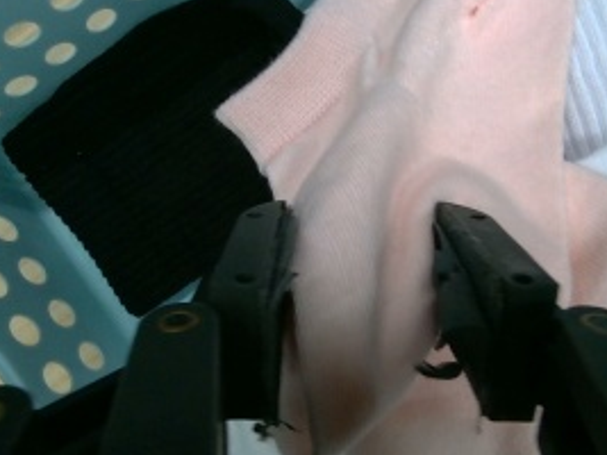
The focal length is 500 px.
Am I right that the pale pink knitted sock near 430,174 is closer to the camera than the black ribbed sock near 135,162, or not? -> yes
What is the distance between the pale pink knitted sock near 430,174 and the black ribbed sock near 135,162, measured point to point? Reply in plain English. -> The 3D distance between the pale pink knitted sock near 430,174 and the black ribbed sock near 135,162 comes to 95 mm.
What's the distance from my viewpoint to the spot at pixel 517,192? Reply in plain English. -> From the viewpoint of this photo, the spot at pixel 517,192 is 98 mm away.
